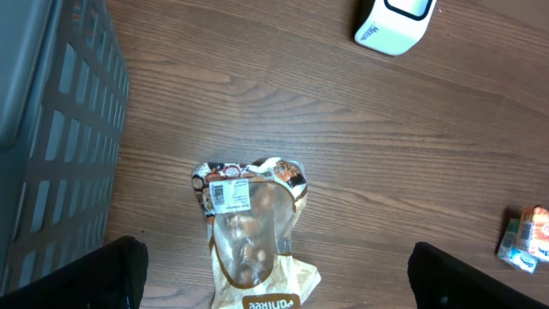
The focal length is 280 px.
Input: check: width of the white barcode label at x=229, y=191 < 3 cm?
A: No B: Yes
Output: A: No
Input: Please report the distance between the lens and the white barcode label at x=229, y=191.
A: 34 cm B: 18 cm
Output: A: 34 cm
